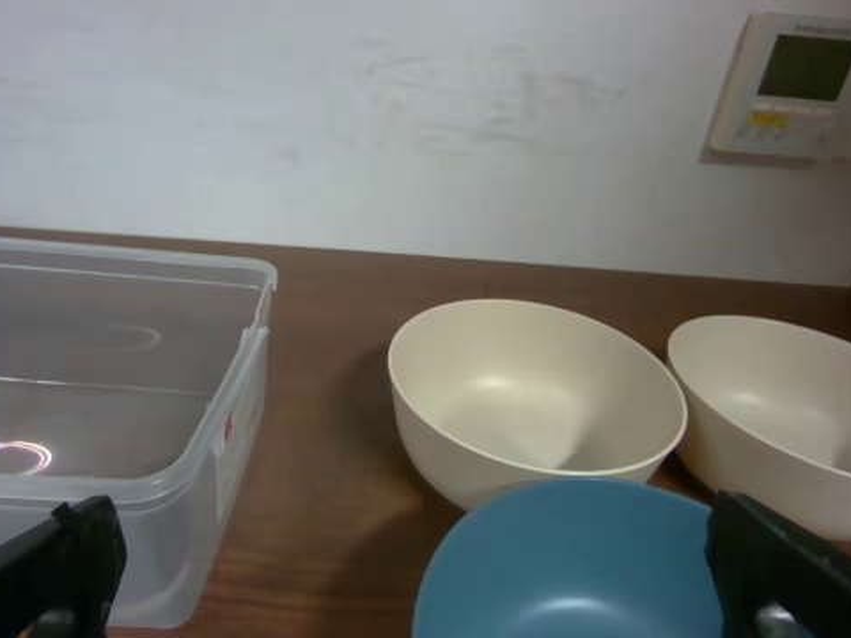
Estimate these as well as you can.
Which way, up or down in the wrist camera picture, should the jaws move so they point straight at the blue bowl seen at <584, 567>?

Needs to go down.

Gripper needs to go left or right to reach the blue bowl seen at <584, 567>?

Hmm, right.

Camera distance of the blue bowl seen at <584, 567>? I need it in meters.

Approximately 0.266 meters.

